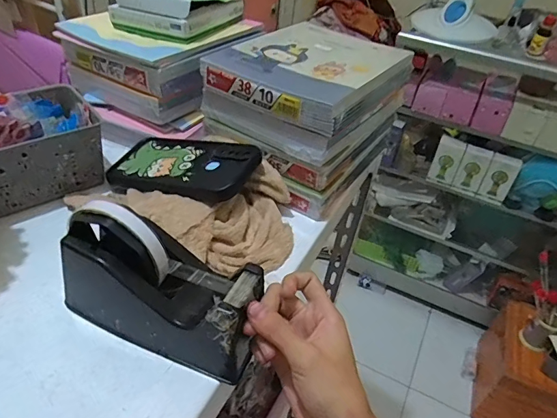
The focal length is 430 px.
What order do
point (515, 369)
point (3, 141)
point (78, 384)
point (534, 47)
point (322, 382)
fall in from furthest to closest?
point (515, 369)
point (534, 47)
point (3, 141)
point (78, 384)
point (322, 382)

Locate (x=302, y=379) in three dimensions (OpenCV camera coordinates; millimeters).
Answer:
(15, 109, 275)

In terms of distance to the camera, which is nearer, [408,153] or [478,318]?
[408,153]

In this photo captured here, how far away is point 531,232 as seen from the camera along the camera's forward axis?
163.8 cm

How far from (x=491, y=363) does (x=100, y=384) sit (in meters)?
1.480

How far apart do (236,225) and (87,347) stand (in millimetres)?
164

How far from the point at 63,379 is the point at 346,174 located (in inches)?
13.32

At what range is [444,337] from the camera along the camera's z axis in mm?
1691

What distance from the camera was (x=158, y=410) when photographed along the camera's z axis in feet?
0.979

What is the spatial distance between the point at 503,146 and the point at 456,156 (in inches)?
5.31

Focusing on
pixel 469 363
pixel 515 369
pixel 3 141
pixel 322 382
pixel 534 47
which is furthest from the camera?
pixel 469 363

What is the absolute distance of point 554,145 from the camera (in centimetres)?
122.9

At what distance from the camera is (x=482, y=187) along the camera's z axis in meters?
1.393

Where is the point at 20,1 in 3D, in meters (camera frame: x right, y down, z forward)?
(-0.875, -0.704, 1.455)

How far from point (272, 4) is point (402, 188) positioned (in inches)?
43.48

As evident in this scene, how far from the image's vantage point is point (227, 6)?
0.554 metres

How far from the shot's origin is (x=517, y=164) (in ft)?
4.329

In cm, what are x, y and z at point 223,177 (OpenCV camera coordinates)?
(-5.4, -3.1, 42.2)

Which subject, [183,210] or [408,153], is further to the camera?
[408,153]

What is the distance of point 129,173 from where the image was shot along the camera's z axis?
1.476 feet

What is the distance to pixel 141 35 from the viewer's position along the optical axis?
514 millimetres

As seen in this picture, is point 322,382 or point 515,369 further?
point 515,369

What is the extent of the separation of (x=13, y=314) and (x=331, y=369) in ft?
0.843
